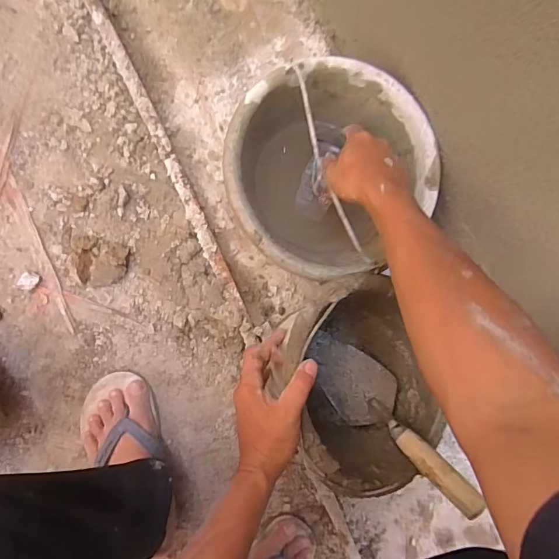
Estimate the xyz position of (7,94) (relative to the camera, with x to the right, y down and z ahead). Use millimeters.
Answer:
(-394, -268, 608)

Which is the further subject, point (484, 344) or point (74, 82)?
point (74, 82)

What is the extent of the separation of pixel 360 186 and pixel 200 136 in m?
0.306

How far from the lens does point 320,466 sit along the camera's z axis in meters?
0.447

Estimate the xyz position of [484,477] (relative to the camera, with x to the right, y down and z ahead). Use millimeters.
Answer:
(127, 123, 261)

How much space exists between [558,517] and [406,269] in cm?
20.6

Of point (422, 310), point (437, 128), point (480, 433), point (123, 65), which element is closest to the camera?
point (480, 433)

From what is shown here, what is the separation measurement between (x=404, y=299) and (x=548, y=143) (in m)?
0.184

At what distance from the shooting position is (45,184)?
618 millimetres

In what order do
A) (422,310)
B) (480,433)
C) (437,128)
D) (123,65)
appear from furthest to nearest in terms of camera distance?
(123,65)
(437,128)
(422,310)
(480,433)

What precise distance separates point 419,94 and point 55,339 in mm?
606

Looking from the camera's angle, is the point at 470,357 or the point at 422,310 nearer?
the point at 470,357

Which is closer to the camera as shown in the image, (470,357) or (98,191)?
(470,357)

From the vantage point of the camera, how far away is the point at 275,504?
0.691 meters

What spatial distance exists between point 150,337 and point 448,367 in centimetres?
47.3

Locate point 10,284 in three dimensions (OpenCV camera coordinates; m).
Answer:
(-0.398, 0.007, 0.622)

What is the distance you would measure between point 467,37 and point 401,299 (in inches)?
9.93

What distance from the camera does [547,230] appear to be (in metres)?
0.407

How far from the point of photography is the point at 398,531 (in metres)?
0.701

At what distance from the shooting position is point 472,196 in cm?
49.3

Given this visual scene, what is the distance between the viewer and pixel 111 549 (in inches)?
16.15

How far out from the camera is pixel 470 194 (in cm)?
49.6

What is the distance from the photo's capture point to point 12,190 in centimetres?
61.1
